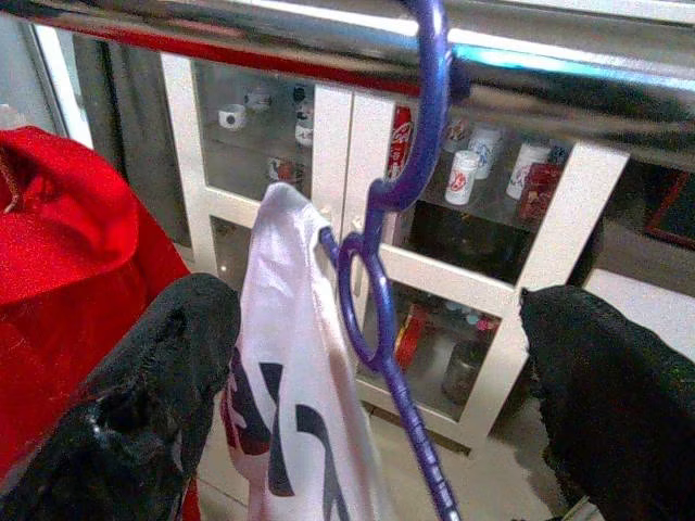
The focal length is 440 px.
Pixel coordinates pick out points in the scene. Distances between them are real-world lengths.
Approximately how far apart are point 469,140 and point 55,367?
0.651 meters

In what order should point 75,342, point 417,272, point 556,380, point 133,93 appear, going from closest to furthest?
point 556,380 → point 75,342 → point 417,272 → point 133,93

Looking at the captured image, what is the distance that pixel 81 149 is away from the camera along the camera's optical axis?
272 mm

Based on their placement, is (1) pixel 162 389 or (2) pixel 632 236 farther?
(2) pixel 632 236

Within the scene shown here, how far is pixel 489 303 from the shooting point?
0.761m

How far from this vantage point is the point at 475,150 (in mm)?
731

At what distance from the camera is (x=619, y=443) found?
70mm

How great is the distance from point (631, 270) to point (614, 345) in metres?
0.650

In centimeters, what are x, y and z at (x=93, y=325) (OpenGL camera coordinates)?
(-18.9, -5.2, -32.7)

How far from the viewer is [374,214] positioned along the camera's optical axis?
0.119 m

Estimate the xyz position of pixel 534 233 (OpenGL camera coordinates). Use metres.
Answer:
(0.302, 0.034, -0.709)

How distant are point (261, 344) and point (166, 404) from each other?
0.234 metres

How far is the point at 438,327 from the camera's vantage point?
904 millimetres

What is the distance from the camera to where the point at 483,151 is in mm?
728

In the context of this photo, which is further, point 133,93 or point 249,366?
point 133,93

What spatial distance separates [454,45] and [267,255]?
0.634ft

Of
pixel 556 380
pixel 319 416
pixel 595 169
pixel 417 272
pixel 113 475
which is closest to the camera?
pixel 113 475

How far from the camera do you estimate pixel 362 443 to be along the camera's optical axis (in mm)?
187

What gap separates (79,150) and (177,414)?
259 millimetres

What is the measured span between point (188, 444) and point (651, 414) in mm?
72

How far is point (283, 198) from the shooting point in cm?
23.9

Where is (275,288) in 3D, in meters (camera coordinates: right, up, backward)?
(-0.044, -0.020, -0.266)
